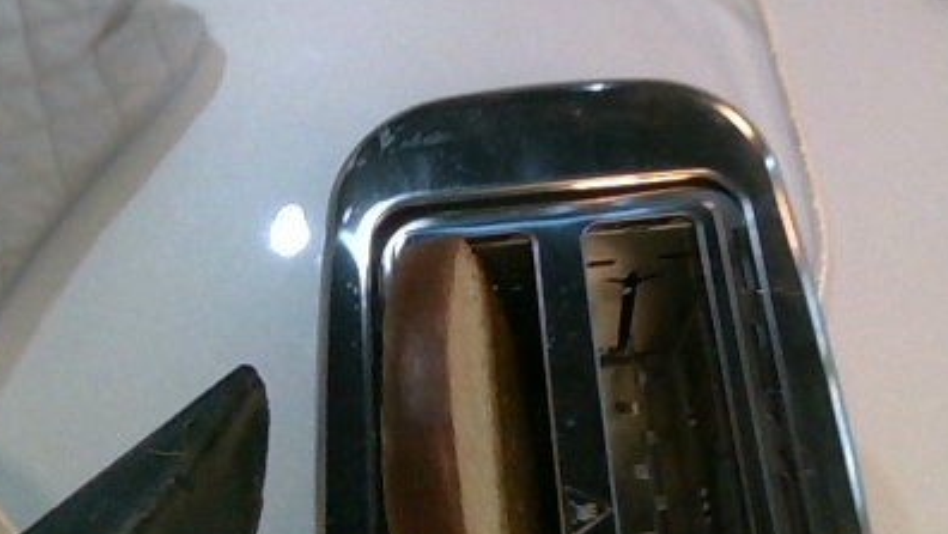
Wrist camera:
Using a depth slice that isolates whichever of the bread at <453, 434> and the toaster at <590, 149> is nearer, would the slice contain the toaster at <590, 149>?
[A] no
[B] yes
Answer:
[A]
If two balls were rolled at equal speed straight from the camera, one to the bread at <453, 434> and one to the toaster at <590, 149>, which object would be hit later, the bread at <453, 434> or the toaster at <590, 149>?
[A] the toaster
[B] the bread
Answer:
[A]
